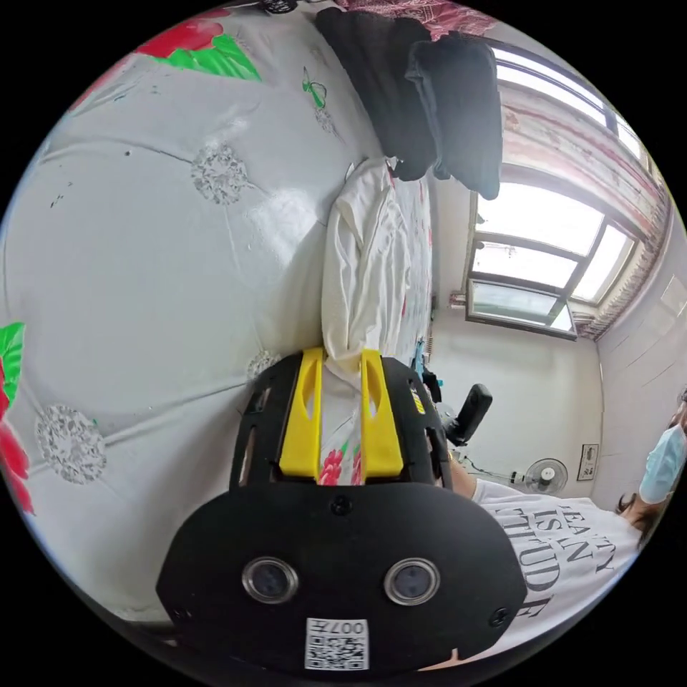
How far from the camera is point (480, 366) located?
2.218 metres

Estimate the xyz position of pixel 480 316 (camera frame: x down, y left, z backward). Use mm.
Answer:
(-395, -1630, -2110)

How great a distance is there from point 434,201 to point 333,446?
2046 mm

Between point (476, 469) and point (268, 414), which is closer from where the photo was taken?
point (268, 414)

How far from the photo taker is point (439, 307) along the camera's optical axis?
8.928ft

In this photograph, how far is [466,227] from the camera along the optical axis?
153.7 cm

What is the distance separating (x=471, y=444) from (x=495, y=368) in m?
0.965

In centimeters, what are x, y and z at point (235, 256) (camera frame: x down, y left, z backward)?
(-5.3, 6.4, -9.8)

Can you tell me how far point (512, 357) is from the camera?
204.1 cm

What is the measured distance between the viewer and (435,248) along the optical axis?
1.918m

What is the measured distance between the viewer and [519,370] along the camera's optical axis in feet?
6.367

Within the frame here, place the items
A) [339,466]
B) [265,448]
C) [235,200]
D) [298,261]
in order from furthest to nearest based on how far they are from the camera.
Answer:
[339,466]
[298,261]
[235,200]
[265,448]

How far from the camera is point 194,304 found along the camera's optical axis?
0.082 metres

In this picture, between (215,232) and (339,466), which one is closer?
(215,232)

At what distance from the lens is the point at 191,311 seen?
3.21 inches

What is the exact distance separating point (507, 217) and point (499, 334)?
57.23 inches

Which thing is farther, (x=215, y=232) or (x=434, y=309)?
(x=434, y=309)

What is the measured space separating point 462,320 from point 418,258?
208.0cm

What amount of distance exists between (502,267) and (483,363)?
1.266m

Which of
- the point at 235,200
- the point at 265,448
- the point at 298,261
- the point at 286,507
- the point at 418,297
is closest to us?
the point at 286,507

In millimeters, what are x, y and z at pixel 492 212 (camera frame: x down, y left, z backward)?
(-1430, -1540, -1484)

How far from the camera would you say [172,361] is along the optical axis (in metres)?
0.075

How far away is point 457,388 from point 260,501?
105.06 inches
